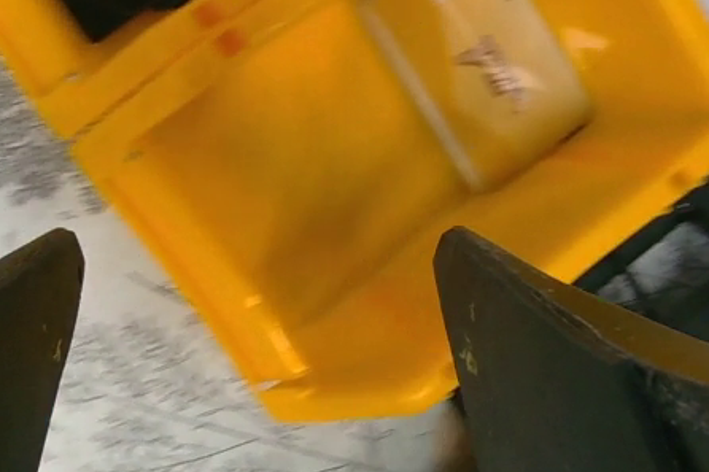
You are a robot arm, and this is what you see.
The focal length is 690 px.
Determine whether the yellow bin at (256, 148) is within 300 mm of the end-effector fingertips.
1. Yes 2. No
1. Yes
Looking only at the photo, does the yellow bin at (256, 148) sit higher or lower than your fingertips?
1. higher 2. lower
1. higher
